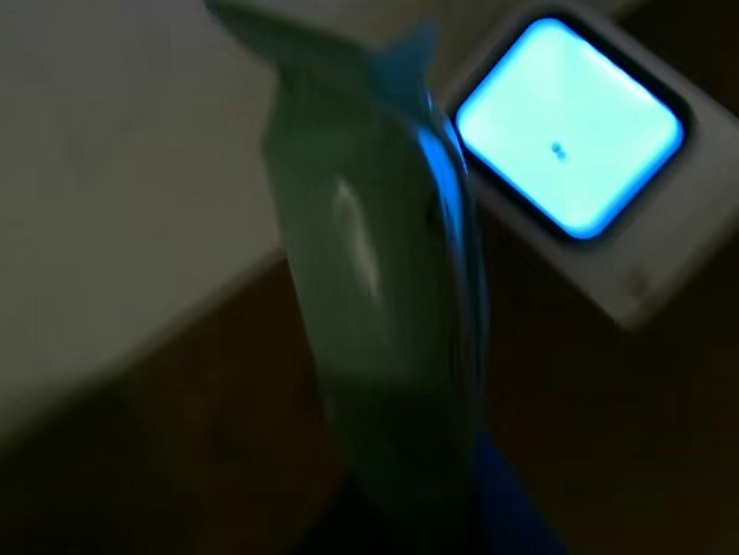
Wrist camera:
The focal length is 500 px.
(1) How much distance separates the camera from pixel (40, 483)?
A) 46.0 cm B) 71.4 cm C) 110.7 cm
Solution: A) 46.0 cm
(2) Depth ordering question: the white scanner located at (579, 130) in front of pixel (76, 161) relative to the camera?
A) Yes B) No
Solution: A) Yes
(3) which is deeper pixel (57, 343) or pixel (571, 319)
A) pixel (571, 319) B) pixel (57, 343)
Solution: B) pixel (57, 343)
(4) As seen in the photo, which lies farther from the camera: pixel (100, 384) or pixel (507, 463)?
A) pixel (507, 463) B) pixel (100, 384)
Solution: B) pixel (100, 384)
(5) camera to pixel (507, 219) distance pls
A) 11.8 cm B) 6.6 cm C) 21.1 cm
Solution: C) 21.1 cm
(6) How far is pixel (571, 319) from the white scanner located at (579, 130)?
A) 41.0 cm B) 10.1 cm C) 82.4 cm D) 20.4 cm
Solution: B) 10.1 cm
